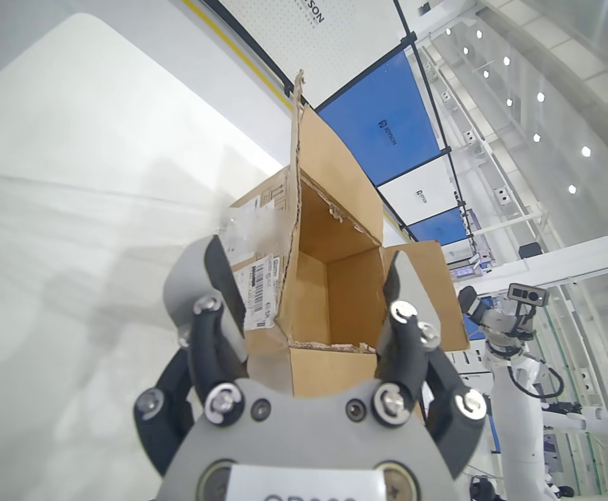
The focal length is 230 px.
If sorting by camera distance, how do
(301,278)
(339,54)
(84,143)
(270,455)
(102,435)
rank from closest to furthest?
(270,455), (102,435), (84,143), (301,278), (339,54)

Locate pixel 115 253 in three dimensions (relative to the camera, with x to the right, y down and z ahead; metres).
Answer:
(-0.220, 0.003, 0.247)

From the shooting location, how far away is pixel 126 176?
28.0 cm

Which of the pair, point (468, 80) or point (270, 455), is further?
point (468, 80)

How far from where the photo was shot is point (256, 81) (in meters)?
1.813

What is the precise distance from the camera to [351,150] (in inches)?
105.39

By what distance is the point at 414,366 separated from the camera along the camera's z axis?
7.1 centimetres

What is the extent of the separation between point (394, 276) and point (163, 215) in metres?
0.315

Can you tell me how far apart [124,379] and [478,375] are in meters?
3.258

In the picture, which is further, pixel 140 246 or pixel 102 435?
pixel 140 246

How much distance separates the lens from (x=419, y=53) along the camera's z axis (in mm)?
1819

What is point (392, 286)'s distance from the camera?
0.106 m

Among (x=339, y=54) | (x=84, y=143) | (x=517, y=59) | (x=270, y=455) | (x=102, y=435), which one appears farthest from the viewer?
(x=517, y=59)

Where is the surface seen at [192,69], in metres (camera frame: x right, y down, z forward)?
(-0.689, -1.061, 1.269)

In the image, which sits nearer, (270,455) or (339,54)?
(270,455)

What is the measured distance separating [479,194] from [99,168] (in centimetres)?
641.1

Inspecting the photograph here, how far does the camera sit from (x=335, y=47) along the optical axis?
1.801 meters

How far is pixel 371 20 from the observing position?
5.333ft

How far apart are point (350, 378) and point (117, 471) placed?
0.792 ft

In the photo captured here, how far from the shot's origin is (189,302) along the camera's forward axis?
0.086m

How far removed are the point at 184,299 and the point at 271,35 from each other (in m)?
2.410

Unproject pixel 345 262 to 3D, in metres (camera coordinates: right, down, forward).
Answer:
(0.087, 0.029, 0.557)

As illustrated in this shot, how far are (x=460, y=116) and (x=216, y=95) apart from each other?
583.3 cm
